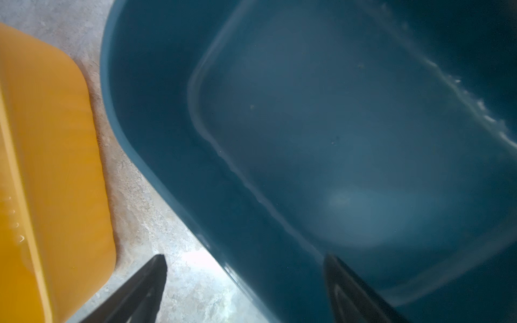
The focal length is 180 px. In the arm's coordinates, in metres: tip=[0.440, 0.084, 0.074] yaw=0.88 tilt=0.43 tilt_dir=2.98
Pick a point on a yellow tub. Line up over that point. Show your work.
Yellow tub: pixel (56, 233)
Spot straight below the gripper: (243, 265)
Offset right in the picture ≈ -0.137 m
Offset up in the picture ≈ 0.000 m
Picture right, in the arm's axes = (cos(yaw), sin(yaw)) = (cos(0.88), sin(0.88)) = (0.637, 0.771)
Picture up, in the arm's axes = (-sin(yaw), cos(yaw)) = (-0.771, 0.637)
Move = offset right × picture right + offset up × picture up = -0.137 × (0.637, 0.771) + 0.000 × (-0.771, 0.637) = (-0.087, -0.106) m
Target = tip + move = (0.440, 0.084) + (-0.087, -0.106) = (0.353, -0.022) m
Length of the move = √((-0.087)² + (-0.106)²) = 0.137 m
Lined up already (within 0.02 m)? 0.137 ≥ 0.02, so no
